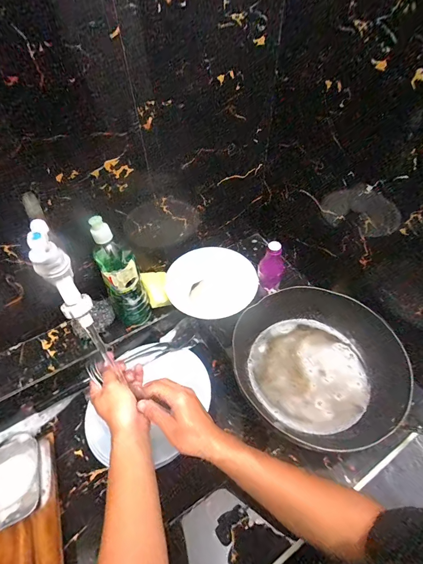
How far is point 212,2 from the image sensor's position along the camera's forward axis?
421 mm

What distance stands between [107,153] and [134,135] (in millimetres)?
54

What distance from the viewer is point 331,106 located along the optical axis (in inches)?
18.63

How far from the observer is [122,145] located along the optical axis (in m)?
0.484

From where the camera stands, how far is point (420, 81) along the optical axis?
347 mm

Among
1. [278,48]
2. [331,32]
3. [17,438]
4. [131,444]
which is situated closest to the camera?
[131,444]

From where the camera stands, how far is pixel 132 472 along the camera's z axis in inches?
14.29

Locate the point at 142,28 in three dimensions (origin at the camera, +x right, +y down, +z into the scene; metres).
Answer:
(-0.095, -0.348, 0.402)

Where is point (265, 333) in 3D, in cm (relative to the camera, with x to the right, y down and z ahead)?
(11.3, 10.9, 61.8)

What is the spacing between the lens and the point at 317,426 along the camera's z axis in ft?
1.636

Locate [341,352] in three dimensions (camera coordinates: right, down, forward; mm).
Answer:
(260, 140, 584)

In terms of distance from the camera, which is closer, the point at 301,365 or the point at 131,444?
the point at 131,444

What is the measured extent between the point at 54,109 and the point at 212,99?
26.0 cm

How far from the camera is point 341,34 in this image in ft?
1.361

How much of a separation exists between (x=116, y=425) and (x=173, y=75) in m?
0.532

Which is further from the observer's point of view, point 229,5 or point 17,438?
point 17,438

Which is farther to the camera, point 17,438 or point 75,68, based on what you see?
point 17,438

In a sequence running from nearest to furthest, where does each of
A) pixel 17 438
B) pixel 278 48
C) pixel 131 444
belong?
1. pixel 131 444
2. pixel 278 48
3. pixel 17 438

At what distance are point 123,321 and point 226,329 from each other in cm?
23.4

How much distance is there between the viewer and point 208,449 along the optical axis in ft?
1.285

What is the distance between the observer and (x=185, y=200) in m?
0.623

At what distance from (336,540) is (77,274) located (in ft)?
1.934

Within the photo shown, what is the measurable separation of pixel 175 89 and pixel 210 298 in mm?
428
